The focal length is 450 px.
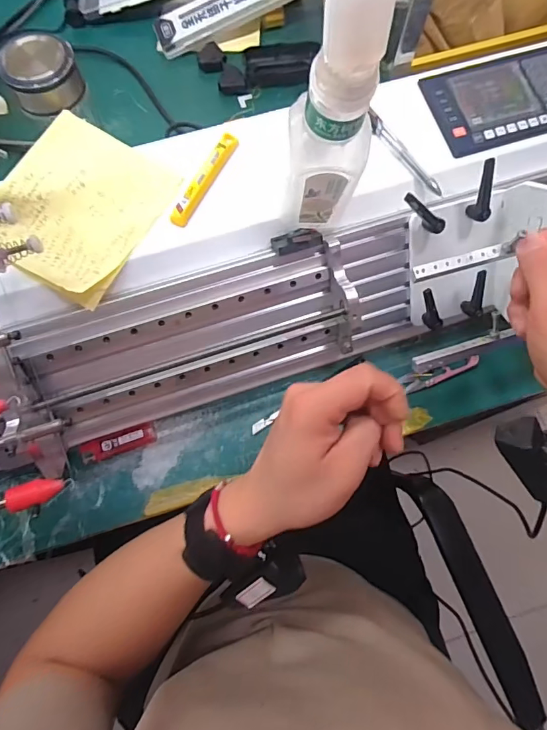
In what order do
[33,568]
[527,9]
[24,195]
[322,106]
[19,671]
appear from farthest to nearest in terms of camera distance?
[33,568] → [527,9] → [24,195] → [19,671] → [322,106]

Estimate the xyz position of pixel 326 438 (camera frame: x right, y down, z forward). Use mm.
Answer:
(35, 48, 292)

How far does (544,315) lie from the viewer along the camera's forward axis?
30.5 cm

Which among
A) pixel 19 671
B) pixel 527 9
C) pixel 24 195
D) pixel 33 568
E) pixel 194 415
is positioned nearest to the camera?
pixel 19 671

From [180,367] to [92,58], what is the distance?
1.725 ft

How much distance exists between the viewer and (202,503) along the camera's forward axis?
34.3 cm

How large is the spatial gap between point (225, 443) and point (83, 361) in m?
0.169

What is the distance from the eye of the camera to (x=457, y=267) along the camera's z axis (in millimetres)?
345

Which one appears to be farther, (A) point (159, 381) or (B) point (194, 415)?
(B) point (194, 415)

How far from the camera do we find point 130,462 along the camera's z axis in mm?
477

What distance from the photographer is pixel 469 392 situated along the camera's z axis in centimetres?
50.0

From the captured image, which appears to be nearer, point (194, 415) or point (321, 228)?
point (321, 228)

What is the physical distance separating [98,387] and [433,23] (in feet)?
1.855

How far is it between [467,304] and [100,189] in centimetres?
38.1

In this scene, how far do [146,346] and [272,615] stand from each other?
0.280 m

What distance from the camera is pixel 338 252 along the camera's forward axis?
40.2 cm

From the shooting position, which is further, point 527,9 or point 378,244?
point 527,9

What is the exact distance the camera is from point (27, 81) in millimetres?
407

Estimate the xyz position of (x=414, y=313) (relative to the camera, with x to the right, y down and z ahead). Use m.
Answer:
(0.148, -0.054, 0.470)

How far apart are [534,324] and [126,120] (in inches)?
22.86

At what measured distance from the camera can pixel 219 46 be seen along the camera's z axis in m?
0.630

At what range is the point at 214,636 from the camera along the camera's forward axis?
40.1 centimetres

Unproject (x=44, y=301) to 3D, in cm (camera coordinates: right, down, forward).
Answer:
(-20.0, -5.5, 39.0)
